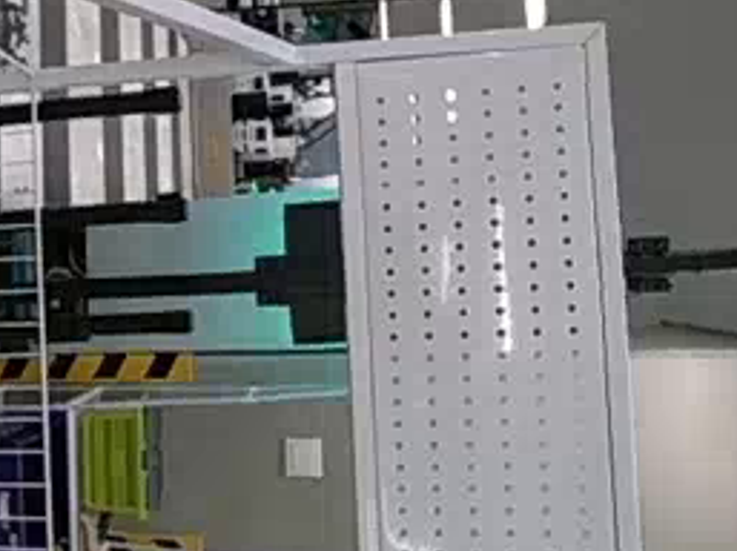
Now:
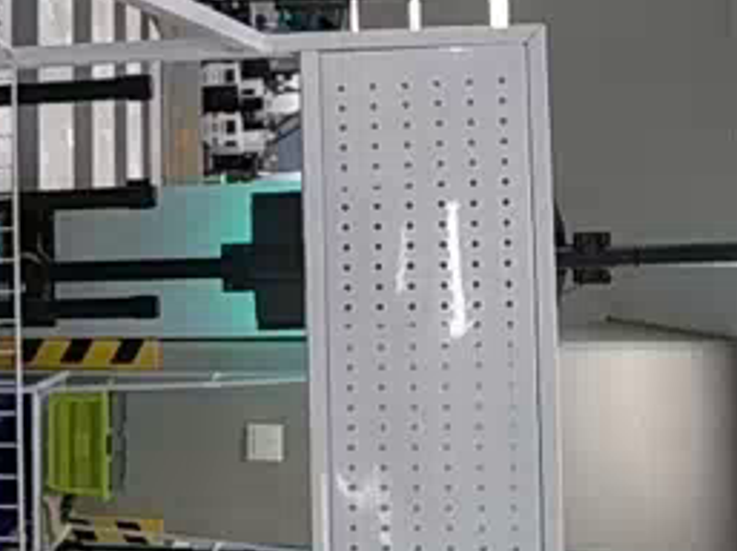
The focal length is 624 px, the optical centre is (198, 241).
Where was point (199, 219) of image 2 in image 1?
[231, 232]
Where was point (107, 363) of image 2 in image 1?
[141, 377]
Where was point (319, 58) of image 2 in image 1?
[355, 70]
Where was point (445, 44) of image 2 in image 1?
[489, 49]
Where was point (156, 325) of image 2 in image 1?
[189, 340]
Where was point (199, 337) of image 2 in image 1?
[234, 351]
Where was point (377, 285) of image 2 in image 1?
[425, 311]
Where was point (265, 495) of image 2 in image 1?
[305, 512]
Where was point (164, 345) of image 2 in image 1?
[198, 359]
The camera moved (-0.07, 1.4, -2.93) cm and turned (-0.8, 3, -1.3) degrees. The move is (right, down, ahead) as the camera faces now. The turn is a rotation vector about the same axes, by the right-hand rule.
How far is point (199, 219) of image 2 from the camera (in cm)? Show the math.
Same point in image 1: (231, 232)
Lens distortion: small
Corrected for the turn = (231, 232) rotated by (0.8, -3, 1.3) degrees = (199, 224)
Shift in y = 224 - 219 = 5 px, too small to triangulate
Depth by eye: about 221.5 cm
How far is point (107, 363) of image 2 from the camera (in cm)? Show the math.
Same point in image 1: (141, 377)
Lens distortion: small
Corrected for the turn = (141, 377) rotated by (0.8, -3, 1.3) degrees = (105, 367)
Shift in y = 367 - 363 = 4 px, too small to triangulate
Depth by eye: about 212.5 cm
